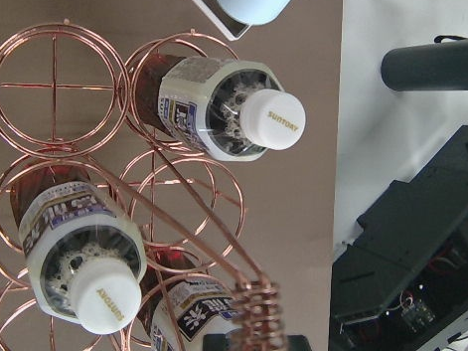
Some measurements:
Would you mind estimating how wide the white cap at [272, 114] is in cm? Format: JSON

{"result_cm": 3.7}

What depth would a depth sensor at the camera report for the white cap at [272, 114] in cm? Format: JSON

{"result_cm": 25.4}

